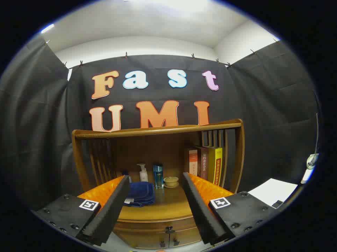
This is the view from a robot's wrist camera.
sensor-to-blue tumbler at (158,176) distance (millimeters) ... 565
the pump bottle at (143,172) depth (from camera) (millimeters) ... 571
estimated 3D distance, the pump bottle at (143,172) to the blue cloth at (141,194) (millimeters) ... 172
depth at the blue cloth at (141,194) (millimeters) ... 407
camera range to the spot at (89,121) (millimeters) ... 799
range to the small lidded cup at (171,181) (millimeters) ... 555
